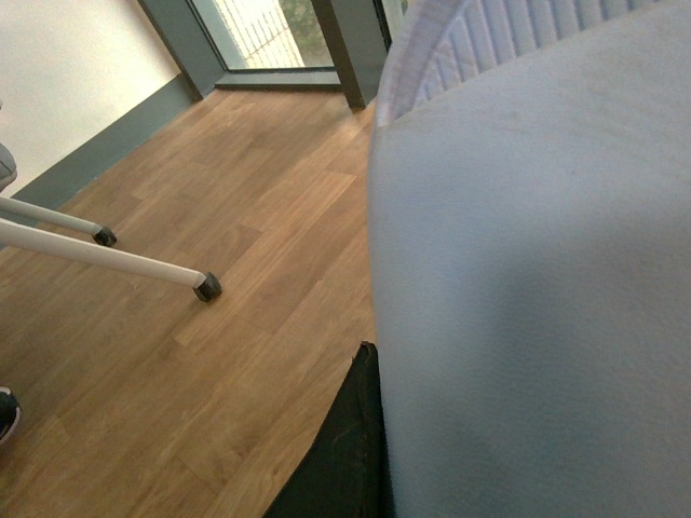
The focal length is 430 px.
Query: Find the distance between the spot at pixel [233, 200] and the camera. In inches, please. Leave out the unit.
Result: 43.9
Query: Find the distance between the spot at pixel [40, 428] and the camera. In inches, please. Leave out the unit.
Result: 31.2
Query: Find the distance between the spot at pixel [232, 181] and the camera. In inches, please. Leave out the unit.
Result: 46.6
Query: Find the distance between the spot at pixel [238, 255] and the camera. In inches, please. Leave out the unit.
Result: 37.3
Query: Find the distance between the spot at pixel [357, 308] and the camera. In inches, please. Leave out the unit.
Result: 28.6
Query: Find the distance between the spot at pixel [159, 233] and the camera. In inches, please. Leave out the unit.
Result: 44.0
